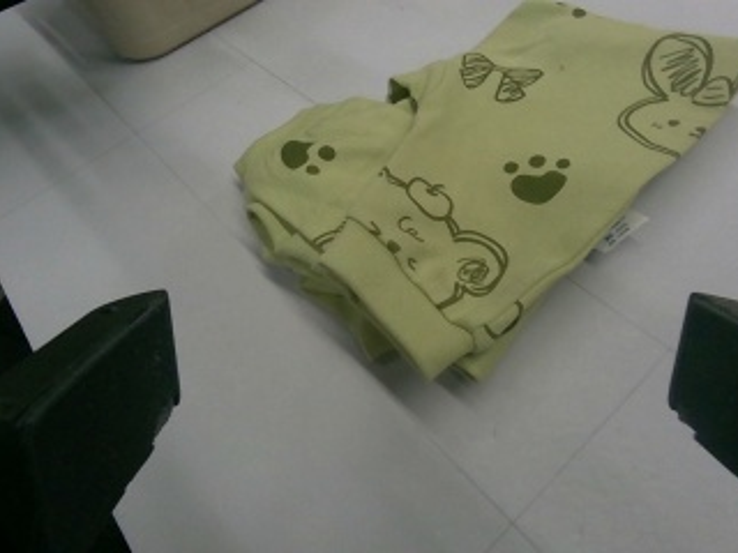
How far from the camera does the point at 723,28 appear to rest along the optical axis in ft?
0.953

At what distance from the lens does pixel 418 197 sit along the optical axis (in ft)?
0.697

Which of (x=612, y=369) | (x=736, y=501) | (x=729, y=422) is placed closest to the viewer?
(x=729, y=422)

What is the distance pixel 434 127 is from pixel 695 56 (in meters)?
0.134

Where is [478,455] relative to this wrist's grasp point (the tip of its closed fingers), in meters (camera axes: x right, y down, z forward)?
(0.030, 0.060, 0.072)

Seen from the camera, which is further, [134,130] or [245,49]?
[245,49]

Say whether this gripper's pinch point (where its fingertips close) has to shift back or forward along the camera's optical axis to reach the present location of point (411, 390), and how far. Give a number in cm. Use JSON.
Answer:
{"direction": "forward", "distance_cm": 8.9}

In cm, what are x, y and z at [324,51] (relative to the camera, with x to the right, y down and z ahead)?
(-3.0, -15.1, 33.5)

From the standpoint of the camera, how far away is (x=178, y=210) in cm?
27.6

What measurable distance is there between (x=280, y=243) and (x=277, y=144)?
0.054m

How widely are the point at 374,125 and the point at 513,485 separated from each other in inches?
6.64

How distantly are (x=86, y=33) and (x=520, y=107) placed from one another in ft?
1.134

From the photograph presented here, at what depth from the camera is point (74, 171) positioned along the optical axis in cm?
30.7

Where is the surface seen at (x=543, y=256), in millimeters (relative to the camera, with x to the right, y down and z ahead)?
(68, -8, 195)

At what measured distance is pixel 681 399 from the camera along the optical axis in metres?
0.090

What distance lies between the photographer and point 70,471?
0.204 ft

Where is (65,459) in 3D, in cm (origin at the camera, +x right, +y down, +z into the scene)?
(-3.7, 2.2, 6.1)

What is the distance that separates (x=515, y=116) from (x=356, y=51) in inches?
5.36

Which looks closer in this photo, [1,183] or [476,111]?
[476,111]

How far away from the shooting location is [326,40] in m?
0.341

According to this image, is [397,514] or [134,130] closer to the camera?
[397,514]

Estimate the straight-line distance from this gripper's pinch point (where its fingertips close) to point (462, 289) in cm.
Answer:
8.9

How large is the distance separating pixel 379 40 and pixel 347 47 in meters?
0.022

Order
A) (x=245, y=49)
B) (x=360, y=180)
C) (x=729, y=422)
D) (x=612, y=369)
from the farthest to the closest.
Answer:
(x=245, y=49)
(x=360, y=180)
(x=612, y=369)
(x=729, y=422)

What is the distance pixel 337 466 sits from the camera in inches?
7.49

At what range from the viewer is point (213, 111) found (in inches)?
12.50

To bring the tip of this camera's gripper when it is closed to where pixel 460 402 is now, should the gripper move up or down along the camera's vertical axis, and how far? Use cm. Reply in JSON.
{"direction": "down", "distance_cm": 4.3}
